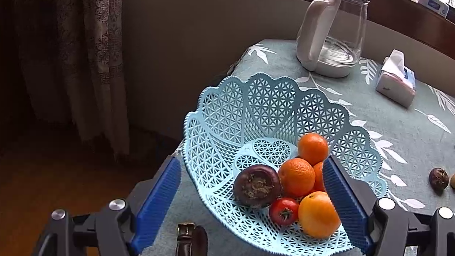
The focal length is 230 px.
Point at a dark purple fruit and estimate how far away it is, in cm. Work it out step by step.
Position in the image: (257, 185)
Endpoints: (234, 198), (278, 176)
Size in pixels = √((278 − 234)² + (198 − 176)²) = 49 px
Physical size ≈ 4.4 cm
Depth = focal length × physical size ÷ size in pixels = 230 × 4.4 ÷ 49 = 20.7 cm
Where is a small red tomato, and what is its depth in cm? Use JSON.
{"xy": [283, 211], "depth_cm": 17.7}
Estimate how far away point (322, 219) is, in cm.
15.6
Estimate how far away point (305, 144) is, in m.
0.245
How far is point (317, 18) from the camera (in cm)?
36.2
